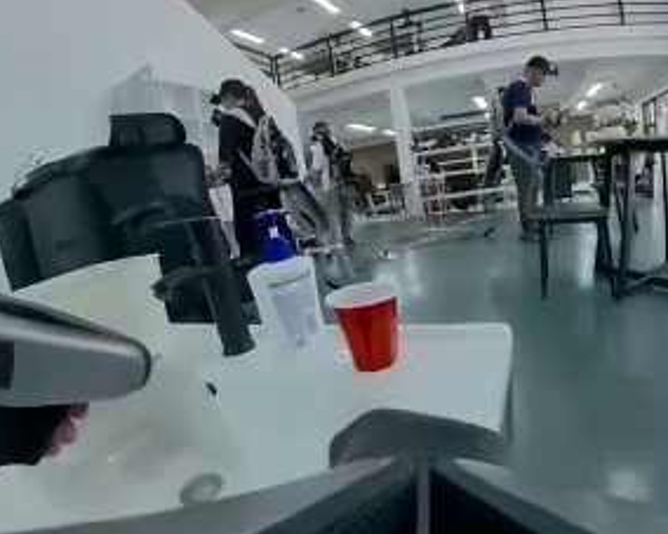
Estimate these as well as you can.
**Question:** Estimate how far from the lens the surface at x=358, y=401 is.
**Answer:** 0.310 m.

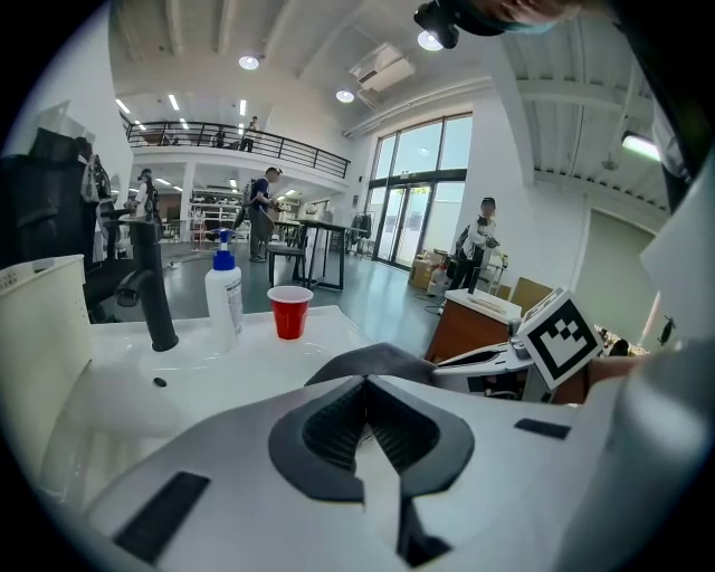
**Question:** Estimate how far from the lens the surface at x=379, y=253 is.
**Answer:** 5.149 m.

